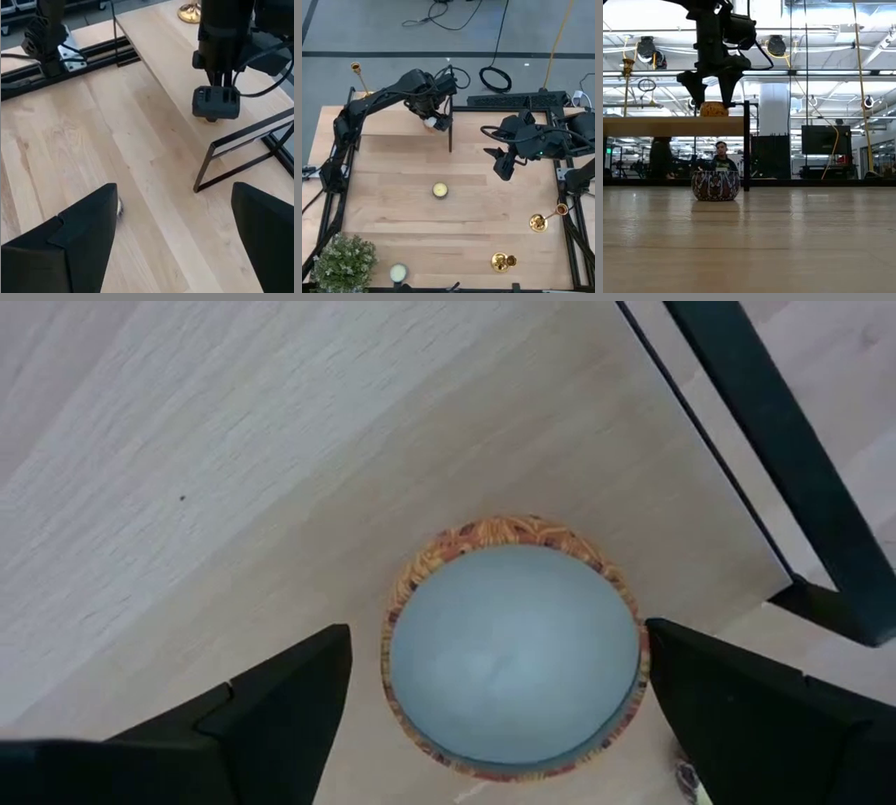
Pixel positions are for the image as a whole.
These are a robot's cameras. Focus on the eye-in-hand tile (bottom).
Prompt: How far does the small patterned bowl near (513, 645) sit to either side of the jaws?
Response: right 0.3cm

